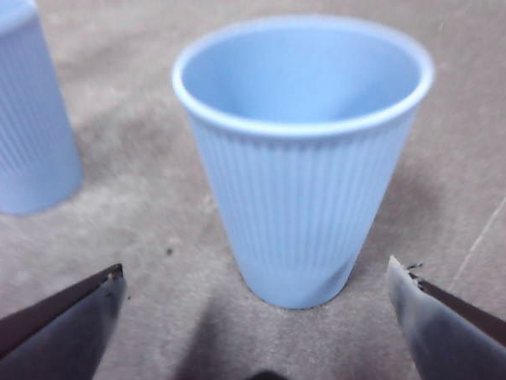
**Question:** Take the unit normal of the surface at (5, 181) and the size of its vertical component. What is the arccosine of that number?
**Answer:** 82 degrees.

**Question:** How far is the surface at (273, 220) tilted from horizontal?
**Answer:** 82 degrees.

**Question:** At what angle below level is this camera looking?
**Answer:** 42 degrees.

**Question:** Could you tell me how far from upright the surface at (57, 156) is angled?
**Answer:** 9 degrees.

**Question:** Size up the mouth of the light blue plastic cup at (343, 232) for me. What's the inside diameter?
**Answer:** 74 mm.

